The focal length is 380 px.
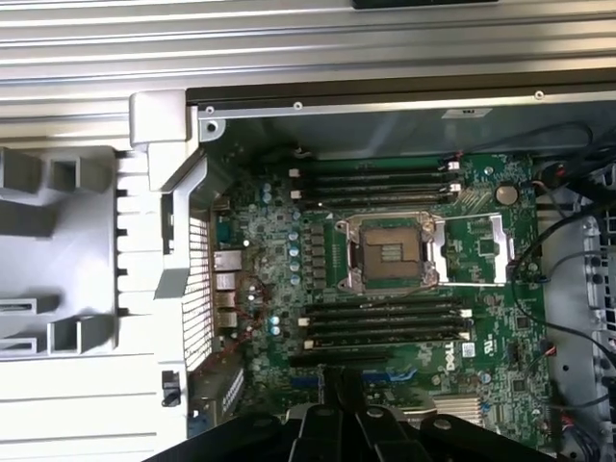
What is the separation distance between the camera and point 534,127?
29.2cm

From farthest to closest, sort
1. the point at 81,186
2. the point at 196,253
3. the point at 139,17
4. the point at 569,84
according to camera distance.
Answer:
the point at 139,17 → the point at 81,186 → the point at 196,253 → the point at 569,84

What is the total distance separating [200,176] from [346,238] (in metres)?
0.171

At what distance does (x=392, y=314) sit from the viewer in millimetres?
353

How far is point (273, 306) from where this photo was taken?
358mm

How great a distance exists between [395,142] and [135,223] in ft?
0.869

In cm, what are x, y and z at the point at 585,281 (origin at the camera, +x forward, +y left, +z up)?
(37.1, -27.6, -4.6)

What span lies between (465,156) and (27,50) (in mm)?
461

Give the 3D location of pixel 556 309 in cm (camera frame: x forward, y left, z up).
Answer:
(36.9, -24.6, -7.3)

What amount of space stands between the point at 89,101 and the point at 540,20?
47.6cm

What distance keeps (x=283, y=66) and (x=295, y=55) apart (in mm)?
18

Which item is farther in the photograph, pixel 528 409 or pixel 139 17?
pixel 139 17

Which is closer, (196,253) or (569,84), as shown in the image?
(569,84)

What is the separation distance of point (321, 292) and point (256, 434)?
0.872 ft

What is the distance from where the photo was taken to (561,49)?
0.388 meters

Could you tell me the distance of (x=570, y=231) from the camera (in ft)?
1.222

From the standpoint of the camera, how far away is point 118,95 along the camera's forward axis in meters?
0.389

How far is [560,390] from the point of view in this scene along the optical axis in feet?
1.206

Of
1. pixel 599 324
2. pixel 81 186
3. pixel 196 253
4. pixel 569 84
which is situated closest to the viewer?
pixel 569 84

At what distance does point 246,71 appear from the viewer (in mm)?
390

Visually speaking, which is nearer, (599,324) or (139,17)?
(599,324)

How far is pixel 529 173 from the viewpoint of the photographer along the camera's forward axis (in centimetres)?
36.5

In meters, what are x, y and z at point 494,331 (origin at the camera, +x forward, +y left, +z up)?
(0.359, -0.179, -0.092)
